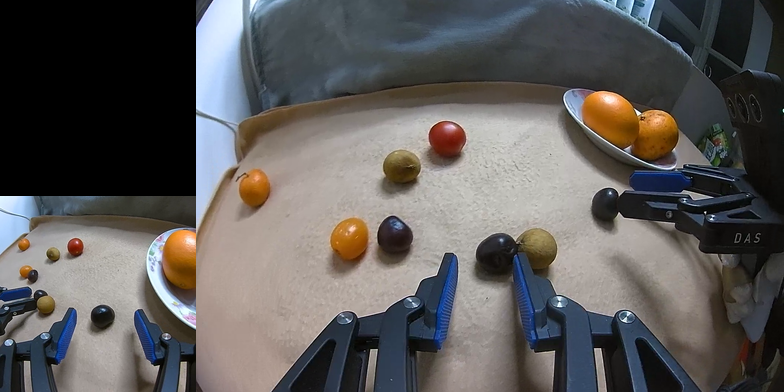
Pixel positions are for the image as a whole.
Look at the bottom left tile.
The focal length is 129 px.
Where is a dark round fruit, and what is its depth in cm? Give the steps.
Location: (103, 315)
Endpoints: (92, 322), (112, 309)
Span in the image = √((112 − 92)² + (322 − 309)²) = 24 px
Real span ≈ 2.6 cm
Depth = focal length × real span / span in the image = 129 × 2.6 / 24 = 14.0 cm
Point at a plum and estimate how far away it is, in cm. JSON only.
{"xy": [40, 294], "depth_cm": 17.3}
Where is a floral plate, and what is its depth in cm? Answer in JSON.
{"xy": [152, 260], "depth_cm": 15.5}
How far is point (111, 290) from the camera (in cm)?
17.1
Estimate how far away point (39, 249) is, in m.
0.293
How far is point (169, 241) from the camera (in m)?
0.132
